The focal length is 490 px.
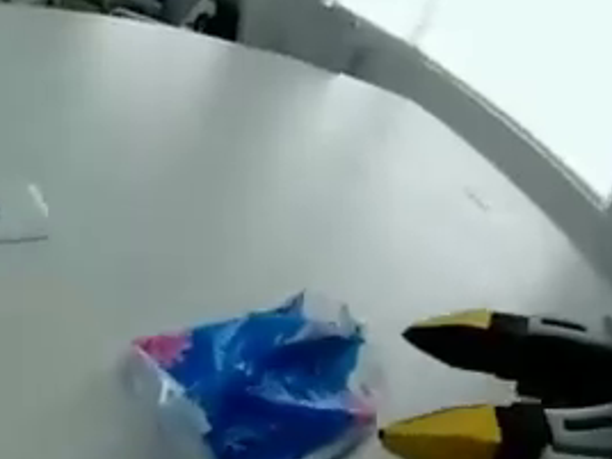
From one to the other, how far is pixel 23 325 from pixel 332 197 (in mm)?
321

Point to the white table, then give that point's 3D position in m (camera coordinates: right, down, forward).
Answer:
[113, 135], at (-0.160, -0.081, 0.382)

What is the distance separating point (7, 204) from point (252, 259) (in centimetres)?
17.1

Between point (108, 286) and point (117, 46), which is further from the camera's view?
point (117, 46)

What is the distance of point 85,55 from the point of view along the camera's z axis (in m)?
0.493

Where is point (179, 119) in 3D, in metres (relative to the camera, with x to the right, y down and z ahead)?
(-0.120, -0.108, 0.456)

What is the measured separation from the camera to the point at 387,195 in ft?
1.797

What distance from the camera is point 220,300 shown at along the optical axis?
0.960ft

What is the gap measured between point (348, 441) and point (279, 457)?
57mm

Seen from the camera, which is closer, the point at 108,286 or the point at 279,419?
the point at 279,419

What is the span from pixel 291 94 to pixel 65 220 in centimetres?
45.2

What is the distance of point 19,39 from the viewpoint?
1.530ft

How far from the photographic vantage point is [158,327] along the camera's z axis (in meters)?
0.253

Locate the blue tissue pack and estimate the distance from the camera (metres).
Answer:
[261,391], 0.213 metres

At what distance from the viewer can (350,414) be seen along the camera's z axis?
0.245m

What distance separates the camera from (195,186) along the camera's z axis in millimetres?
375

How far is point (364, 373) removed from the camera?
307 millimetres

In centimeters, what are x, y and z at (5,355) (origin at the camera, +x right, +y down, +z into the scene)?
(-13.9, 6.1, 19.1)

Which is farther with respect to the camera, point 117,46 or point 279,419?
point 117,46
